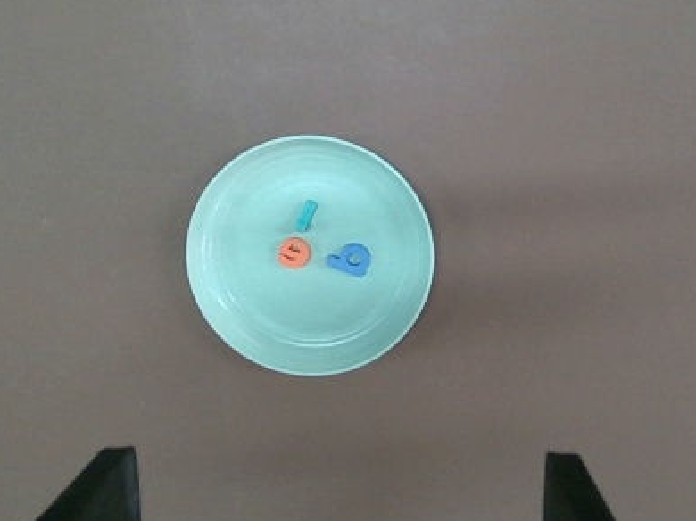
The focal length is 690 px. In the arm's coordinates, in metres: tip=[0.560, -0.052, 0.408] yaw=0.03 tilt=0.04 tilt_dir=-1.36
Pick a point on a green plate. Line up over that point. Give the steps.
Green plate: at (320, 314)
Going straight down, the gripper lands at: (372, 215)
Gap right in the image: about -0.046 m
Gap up in the image: about -0.084 m
Image right, in the arm's axes = (cos(yaw), sin(yaw)) = (cos(0.03), sin(0.03)) = (1.000, 0.030)
Image up, in the arm's axes = (-sin(yaw), cos(yaw)) = (-0.030, 1.000)
Move = gap right * image right + gap up * image up = -0.046 * (1.000, 0.030) + (-0.084) * (-0.030, 1.000) = (-0.043, -0.085) m
Target = tip + move = (0.560, -0.052) + (-0.043, -0.085) = (0.517, -0.137) m
Length of the move = sqrt((-0.043)^2 + (-0.085)^2) = 0.095 m
Lined up to begin with (within 0.02 m)? 0.095 >= 0.02, so no
